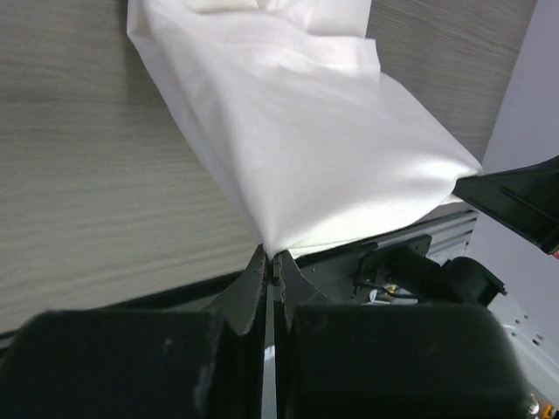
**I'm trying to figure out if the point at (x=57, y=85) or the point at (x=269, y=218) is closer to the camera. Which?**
the point at (x=269, y=218)

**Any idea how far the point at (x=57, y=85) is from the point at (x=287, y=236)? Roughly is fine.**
approximately 181 millimetres

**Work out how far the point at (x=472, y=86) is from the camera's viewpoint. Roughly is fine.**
approximately 536 millimetres

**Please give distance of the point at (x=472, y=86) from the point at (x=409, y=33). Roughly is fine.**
approximately 204 millimetres

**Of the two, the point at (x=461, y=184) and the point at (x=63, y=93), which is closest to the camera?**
the point at (x=63, y=93)

